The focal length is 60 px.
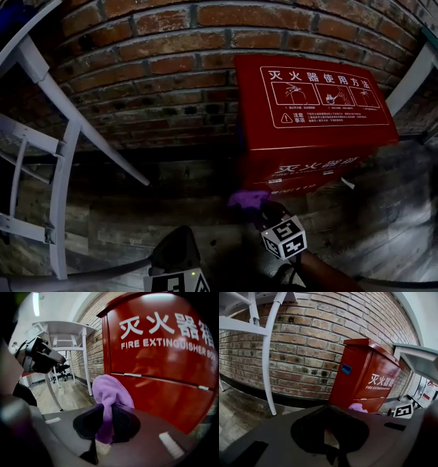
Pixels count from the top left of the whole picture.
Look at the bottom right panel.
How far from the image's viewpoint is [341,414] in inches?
3.00

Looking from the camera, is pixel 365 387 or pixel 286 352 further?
pixel 286 352

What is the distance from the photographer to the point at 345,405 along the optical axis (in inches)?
10.32

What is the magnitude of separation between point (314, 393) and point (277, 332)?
0.474 meters

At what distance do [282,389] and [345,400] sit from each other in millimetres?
435

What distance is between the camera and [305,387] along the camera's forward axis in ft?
1.433

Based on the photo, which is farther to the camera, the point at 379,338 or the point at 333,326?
the point at 379,338

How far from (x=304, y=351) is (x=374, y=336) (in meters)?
0.523

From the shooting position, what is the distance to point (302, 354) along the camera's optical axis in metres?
0.339

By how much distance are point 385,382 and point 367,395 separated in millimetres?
115

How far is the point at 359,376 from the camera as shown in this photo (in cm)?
20.5

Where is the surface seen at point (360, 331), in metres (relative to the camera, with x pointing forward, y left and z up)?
(0.338, -0.217, 0.316)

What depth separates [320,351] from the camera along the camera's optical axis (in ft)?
1.154

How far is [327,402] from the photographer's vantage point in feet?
1.706

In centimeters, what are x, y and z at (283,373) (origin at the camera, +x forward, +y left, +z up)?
(36.3, 29.1, 3.6)

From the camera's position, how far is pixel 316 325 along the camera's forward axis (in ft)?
0.932

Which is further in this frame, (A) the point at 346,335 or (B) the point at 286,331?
(A) the point at 346,335
